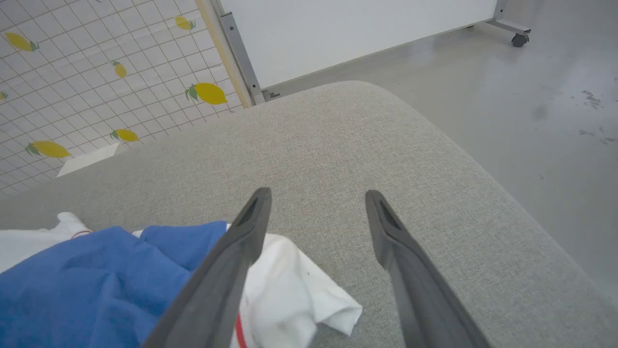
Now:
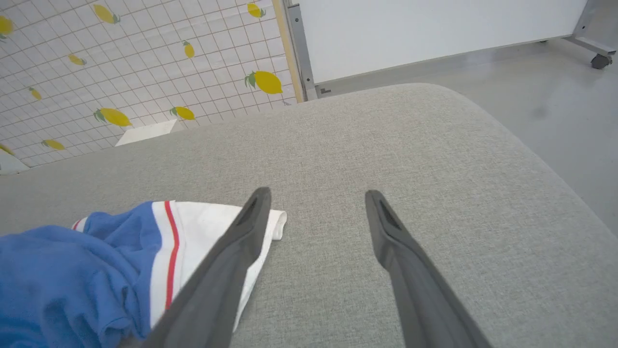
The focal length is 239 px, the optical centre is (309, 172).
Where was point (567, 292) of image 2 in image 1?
[463, 258]
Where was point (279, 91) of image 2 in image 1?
[223, 100]
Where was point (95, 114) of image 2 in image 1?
[28, 149]
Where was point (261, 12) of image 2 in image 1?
[191, 24]
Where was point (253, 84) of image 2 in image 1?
[195, 97]
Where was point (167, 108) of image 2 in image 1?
[106, 132]
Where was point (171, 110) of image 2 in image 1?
[111, 134]
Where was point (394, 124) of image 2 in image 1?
[316, 125]
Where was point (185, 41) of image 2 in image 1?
[114, 61]
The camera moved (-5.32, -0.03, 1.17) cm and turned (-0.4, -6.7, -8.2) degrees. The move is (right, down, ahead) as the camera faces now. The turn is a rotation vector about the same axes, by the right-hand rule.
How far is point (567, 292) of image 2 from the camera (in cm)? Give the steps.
Match in image 1: (463, 258)
Lens distortion: too large to triangulate
Estimated depth ≈ 16.4 cm
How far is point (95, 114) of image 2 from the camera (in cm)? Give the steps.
Match in image 1: (28, 149)
Lens distortion: too large to triangulate
Estimated depth ≈ 84.3 cm
